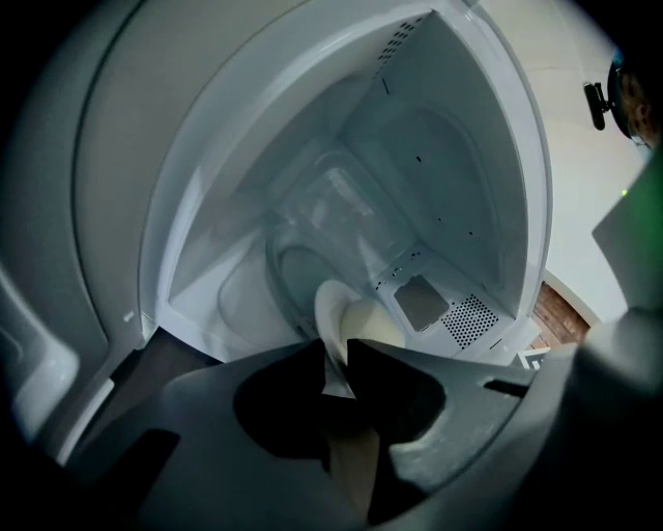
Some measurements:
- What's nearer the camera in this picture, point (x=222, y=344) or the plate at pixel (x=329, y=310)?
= point (x=222, y=344)
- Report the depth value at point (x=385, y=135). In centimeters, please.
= 13.9
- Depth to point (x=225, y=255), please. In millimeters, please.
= 117
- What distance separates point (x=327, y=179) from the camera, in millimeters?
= 278
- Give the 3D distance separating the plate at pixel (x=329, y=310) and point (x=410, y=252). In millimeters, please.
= 289
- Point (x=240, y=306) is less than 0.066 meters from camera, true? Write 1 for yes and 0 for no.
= 0
